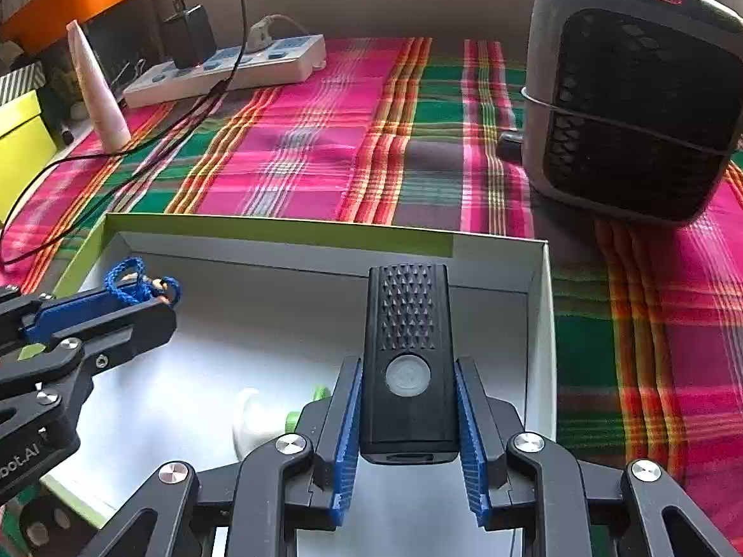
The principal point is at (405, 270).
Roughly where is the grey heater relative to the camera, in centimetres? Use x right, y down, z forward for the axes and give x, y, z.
10.4, -8.5, 13.2
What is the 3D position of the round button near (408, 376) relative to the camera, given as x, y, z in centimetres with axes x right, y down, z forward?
0.1, 3.0, 10.8
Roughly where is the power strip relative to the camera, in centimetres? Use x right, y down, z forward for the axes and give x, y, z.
-10.8, -19.7, 31.9
